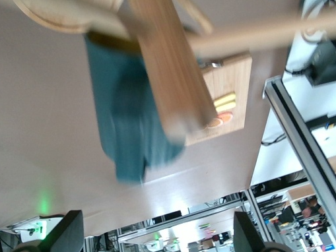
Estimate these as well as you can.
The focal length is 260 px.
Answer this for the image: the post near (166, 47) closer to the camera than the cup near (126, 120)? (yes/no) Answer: yes
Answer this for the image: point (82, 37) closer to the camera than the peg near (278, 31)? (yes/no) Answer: no
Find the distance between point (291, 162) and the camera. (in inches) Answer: roughly 56.4in
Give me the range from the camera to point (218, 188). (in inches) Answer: roughly 59.0in
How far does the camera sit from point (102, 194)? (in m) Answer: roughly 1.060m
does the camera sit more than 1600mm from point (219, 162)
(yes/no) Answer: no
